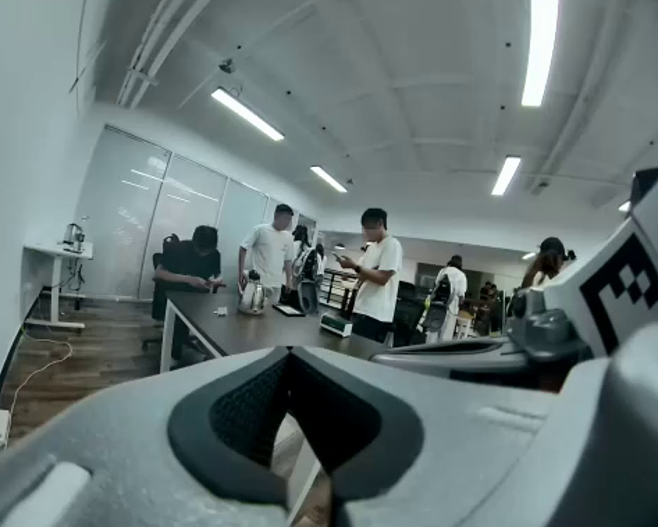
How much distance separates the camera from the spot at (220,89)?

172 cm

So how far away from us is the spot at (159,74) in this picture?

180 cm

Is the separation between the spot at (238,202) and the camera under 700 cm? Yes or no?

yes

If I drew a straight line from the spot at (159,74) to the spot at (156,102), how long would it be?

50 cm

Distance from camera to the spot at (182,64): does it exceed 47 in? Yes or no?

yes

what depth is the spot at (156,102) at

195 cm

